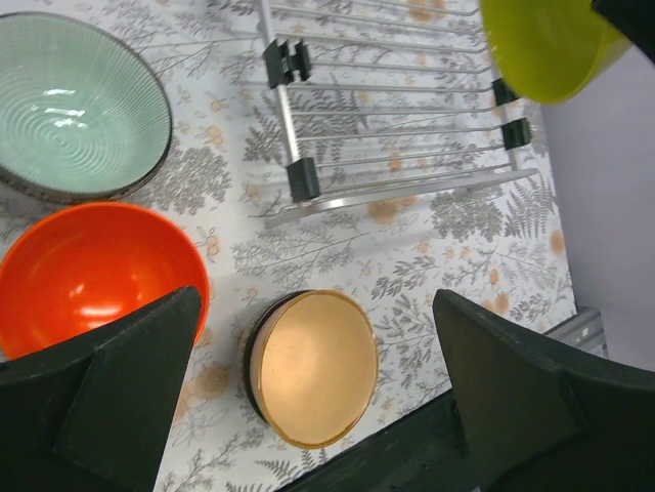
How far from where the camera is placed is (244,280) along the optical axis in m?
0.356

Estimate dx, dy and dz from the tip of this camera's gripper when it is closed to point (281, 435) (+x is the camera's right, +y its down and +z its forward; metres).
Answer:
(-0.024, 0.109, 0.125)

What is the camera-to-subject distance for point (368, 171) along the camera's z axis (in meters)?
0.440

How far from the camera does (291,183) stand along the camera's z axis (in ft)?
1.036

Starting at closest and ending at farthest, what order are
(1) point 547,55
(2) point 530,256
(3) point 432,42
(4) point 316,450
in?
(1) point 547,55
(4) point 316,450
(3) point 432,42
(2) point 530,256

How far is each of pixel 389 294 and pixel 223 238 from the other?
19.5 cm

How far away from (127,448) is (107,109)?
9.82 inches

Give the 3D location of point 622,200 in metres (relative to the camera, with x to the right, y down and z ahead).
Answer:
(0.468, -0.076, 0.612)

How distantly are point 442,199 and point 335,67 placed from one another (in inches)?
8.01

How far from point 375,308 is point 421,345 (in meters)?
0.083

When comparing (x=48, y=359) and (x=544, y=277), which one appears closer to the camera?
(x=48, y=359)

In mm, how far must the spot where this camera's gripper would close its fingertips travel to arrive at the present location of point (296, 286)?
235

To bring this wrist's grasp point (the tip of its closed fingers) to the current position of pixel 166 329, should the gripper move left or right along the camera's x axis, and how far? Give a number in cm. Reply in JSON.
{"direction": "left", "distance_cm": 4.4}

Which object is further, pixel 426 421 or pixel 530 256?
pixel 530 256

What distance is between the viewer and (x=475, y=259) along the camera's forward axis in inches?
20.67

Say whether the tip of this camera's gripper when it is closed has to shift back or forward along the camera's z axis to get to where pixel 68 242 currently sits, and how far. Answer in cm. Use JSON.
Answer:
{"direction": "forward", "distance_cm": 8.3}

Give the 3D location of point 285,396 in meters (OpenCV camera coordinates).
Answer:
(-0.028, 0.121, 0.331)

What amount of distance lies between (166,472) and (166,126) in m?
0.261

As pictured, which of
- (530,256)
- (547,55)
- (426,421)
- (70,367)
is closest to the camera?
(70,367)

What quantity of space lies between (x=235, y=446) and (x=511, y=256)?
442 mm

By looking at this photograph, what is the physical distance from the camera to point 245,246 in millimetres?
359

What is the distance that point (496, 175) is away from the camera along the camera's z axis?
1.427ft

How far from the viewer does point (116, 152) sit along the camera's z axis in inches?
10.95

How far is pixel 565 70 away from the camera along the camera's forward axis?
0.865ft

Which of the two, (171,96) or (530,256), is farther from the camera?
(530,256)

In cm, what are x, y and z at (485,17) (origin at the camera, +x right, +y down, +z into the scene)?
(12.0, -16.7, 28.7)

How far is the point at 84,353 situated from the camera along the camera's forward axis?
0.279 ft
